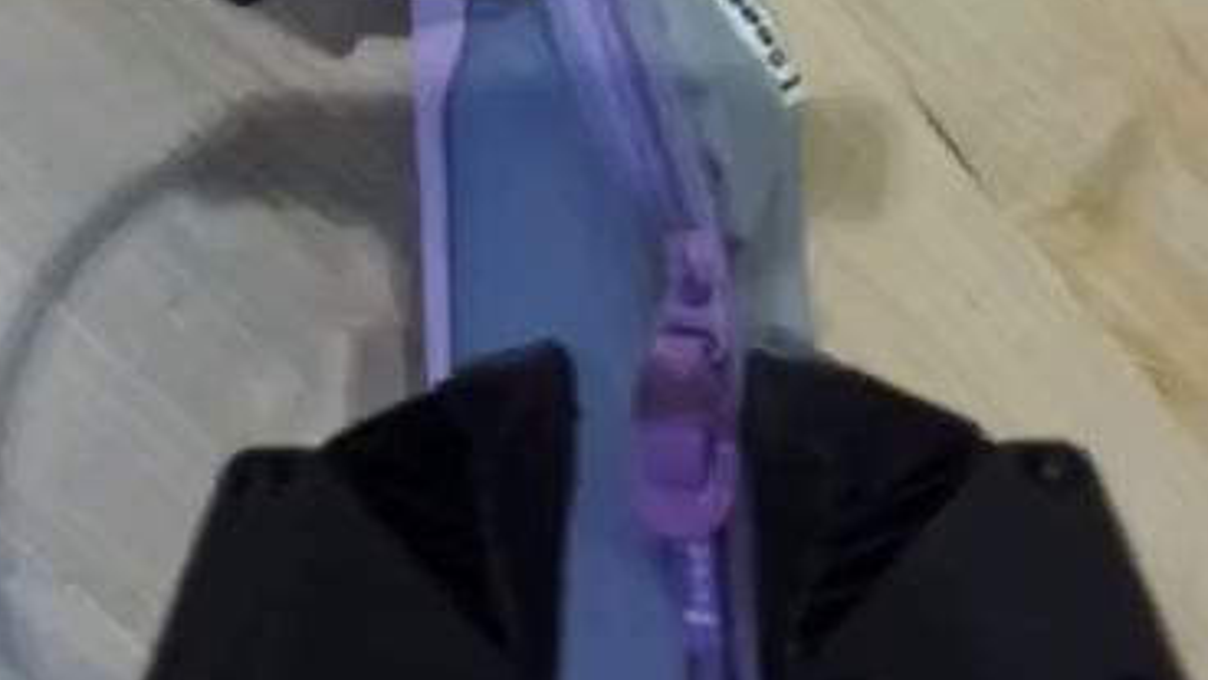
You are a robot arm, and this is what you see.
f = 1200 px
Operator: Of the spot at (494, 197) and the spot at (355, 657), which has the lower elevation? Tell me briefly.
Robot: The spot at (494, 197) is lower.
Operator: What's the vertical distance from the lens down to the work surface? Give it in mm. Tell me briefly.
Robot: The camera is at 290 mm.
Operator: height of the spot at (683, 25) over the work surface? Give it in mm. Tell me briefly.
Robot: Its height is 78 mm.
